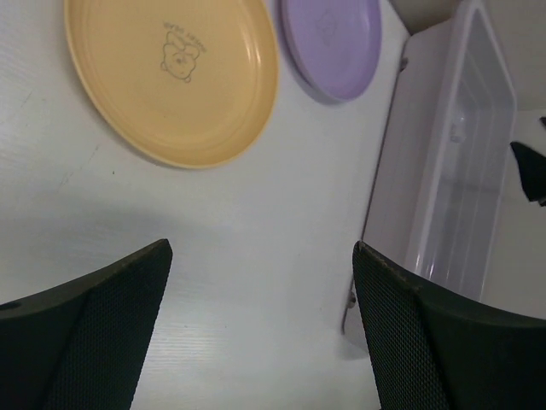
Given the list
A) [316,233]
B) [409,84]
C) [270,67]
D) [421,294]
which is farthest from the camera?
[409,84]

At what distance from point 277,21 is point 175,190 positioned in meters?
0.227

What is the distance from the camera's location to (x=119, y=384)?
0.101 m

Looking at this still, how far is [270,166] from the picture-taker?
15.47 inches

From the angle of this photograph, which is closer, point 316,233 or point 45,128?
point 45,128

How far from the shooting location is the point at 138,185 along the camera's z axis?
0.289 metres

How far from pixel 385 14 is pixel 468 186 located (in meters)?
0.450

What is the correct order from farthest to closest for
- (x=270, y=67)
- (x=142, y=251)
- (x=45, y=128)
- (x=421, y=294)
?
1. (x=270, y=67)
2. (x=45, y=128)
3. (x=142, y=251)
4. (x=421, y=294)

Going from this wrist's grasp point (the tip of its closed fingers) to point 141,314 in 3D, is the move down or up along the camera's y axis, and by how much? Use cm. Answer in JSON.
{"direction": "down", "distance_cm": 2.1}

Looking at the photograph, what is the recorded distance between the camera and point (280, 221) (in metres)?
0.416

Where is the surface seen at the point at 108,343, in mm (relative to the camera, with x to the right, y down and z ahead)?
(-47, 39, 95)

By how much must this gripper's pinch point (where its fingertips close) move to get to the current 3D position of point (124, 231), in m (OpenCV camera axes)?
(-0.120, 0.003, 0.135)

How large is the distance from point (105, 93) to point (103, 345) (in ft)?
0.748

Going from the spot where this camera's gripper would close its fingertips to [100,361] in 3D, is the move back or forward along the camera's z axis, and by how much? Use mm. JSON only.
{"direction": "back", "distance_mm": 59}

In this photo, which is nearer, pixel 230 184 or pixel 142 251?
pixel 142 251

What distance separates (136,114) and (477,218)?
0.750 metres

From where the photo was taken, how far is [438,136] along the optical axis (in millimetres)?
473

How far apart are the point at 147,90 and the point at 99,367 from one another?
24.8cm

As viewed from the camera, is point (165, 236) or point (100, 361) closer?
point (100, 361)

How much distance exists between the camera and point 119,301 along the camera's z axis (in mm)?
101

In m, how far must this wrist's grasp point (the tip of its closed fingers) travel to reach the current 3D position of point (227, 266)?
0.226

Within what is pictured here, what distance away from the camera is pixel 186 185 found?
1.053ft

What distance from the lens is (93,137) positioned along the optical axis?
0.259 meters

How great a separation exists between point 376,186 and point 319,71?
0.211m

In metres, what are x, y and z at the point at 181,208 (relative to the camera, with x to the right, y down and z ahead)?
(-0.087, 0.001, 0.319)

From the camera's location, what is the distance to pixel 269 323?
1.389ft

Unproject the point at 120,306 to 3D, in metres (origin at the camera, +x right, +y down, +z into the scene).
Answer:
(-0.047, 0.030, 0.102)
